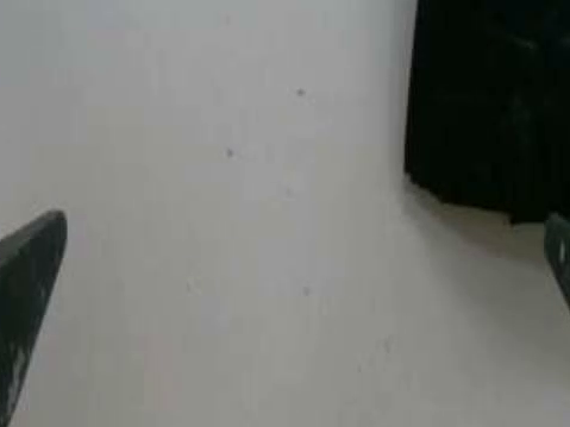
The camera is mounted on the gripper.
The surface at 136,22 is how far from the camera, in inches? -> approximately 19.2 in
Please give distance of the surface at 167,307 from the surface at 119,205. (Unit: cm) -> approximately 8.3 cm
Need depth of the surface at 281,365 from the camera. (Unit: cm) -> approximately 54.7 cm
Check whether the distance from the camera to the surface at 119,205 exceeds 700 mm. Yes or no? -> no
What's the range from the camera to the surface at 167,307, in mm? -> approximately 537 mm
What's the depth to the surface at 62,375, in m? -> approximately 0.552 m
